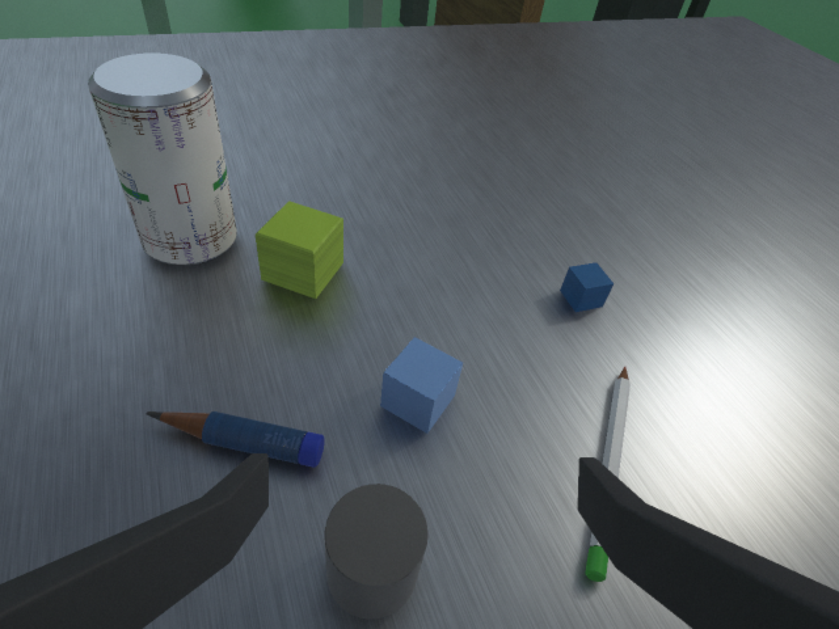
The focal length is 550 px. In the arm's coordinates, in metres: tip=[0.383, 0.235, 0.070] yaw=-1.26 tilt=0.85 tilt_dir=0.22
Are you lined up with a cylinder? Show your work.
Cylinder: pixel (374, 549)
Spot straight below the gripper: (390, 625)
Gap right in the image: about -0.010 m
Gap up in the image: about 0.016 m
Image right, in the arm's axes = (cos(yaw), sin(yaw)) = (cos(-1.26), sin(-1.26)) = (0.306, -0.952)
Image up, in the arm's axes = (-sin(yaw), cos(yaw)) = (0.952, 0.306)
Move = gap right * image right + gap up * image up = -0.010 * (0.306, -0.952) + 0.016 * (0.952, 0.306) = (0.012, 0.014) m
Target = tip + move = (0.383, 0.235) + (0.012, 0.014) = (0.395, 0.249) m
Length of the move = sqrt(0.012^2 + 0.014^2) = 0.018 m
Lined up (within 0.02 m)? 0.018 < 0.02, so yes
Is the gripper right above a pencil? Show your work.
Pencil: pixel (612, 463)
Spot straight below the gripper: (390, 625)
Gap right in the image: about 0.118 m
Gap up in the image: about 0.082 m
Image right, in the arm's axes = (cos(yaw), sin(yaw)) = (cos(-1.26), sin(-1.26)) = (0.306, -0.952)
Image up, in the arm's axes = (-sin(yaw), cos(yaw)) = (0.952, 0.306)
Move = gap right * image right + gap up * image up = 0.118 * (0.306, -0.952) + 0.082 * (0.952, 0.306) = (0.114, -0.087) m
Target = tip + move = (0.383, 0.235) + (0.114, -0.087) = (0.497, 0.148) m
Length of the move = sqrt(0.114^2 + (-0.087)^2) = 0.143 m
Lined up (within 0.02 m)? 0.143 >= 0.02, so no
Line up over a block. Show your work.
Block: pixel (420, 384)
Spot straight below the gripper: (390, 625)
Gap right in the image: about 0.008 m
Gap up in the image: about 0.108 m
Image right, in the arm's axes = (cos(yaw), sin(yaw)) = (cos(-1.26), sin(-1.26)) = (0.306, -0.952)
Image up, in the arm's axes = (-sin(yaw), cos(yaw)) = (0.952, 0.306)
Move = gap right * image right + gap up * image up = 0.008 * (0.306, -0.952) + 0.108 * (0.952, 0.306) = (0.105, 0.025) m
Target = tip + move = (0.383, 0.235) + (0.105, 0.025) = (0.488, 0.260) m
Length of the move = sqrt(0.105^2 + 0.025^2) = 0.108 m
Lined up to begin with (within 0.02 m)? 0.108 >= 0.02, so no
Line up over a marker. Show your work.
Marker: pixel (248, 435)
Spot straight below the gripper: (390, 625)
Gap right in the image: about -0.077 m
Gap up in the image: about 0.079 m
Image right, in the arm's axes = (cos(yaw), sin(yaw)) = (cos(-1.26), sin(-1.26)) = (0.306, -0.952)
Image up, in the arm's axes = (-sin(yaw), cos(yaw)) = (0.952, 0.306)
Move = gap right * image right + gap up * image up = -0.077 * (0.306, -0.952) + 0.079 * (0.952, 0.306) = (0.052, 0.097) m
Target = tip + move = (0.383, 0.235) + (0.052, 0.097) = (0.435, 0.332) m
Length of the move = sqrt(0.052^2 + 0.097^2) = 0.110 m
Lined up to begin with (within 0.02 m)? 0.110 >= 0.02, so no
